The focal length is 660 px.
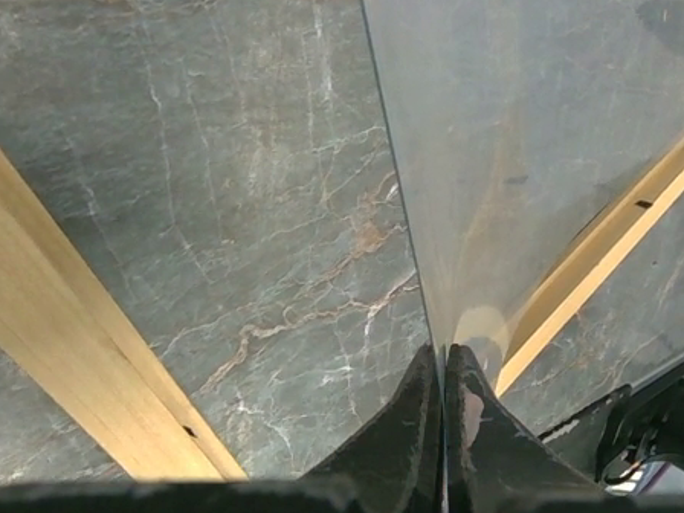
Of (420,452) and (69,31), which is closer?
(420,452)

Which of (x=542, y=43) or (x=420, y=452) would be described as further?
(x=542, y=43)

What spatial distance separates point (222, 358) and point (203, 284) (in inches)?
0.94

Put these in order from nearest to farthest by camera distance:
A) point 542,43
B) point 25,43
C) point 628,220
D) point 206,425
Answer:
point 25,43 < point 206,425 < point 542,43 < point 628,220

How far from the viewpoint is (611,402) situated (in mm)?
419

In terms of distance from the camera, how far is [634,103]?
0.28 m

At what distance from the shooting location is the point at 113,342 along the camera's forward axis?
5.66 inches

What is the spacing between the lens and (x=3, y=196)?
0.421 feet

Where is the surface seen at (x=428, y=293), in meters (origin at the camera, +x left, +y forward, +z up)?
(-0.030, 0.227, -0.013)

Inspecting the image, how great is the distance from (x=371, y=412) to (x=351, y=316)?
0.153ft

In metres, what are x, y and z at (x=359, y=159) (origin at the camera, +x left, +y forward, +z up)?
(-0.006, 0.188, 0.027)

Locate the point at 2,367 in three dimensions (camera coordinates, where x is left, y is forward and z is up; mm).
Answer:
(68, 146, -23)

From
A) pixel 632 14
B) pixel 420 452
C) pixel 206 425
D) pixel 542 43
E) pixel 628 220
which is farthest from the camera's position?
pixel 628 220

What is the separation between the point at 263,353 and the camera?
0.630 ft

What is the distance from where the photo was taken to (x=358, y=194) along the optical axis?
193mm

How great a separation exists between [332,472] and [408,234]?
137 millimetres

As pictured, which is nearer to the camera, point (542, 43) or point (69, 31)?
point (69, 31)

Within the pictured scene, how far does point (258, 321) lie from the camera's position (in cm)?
18.6

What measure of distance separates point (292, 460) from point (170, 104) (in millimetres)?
123

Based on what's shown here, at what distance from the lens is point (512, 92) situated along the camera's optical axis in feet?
0.73

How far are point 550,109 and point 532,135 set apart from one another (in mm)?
13

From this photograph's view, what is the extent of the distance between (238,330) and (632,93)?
20.6 cm

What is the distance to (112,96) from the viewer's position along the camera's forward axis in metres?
0.14
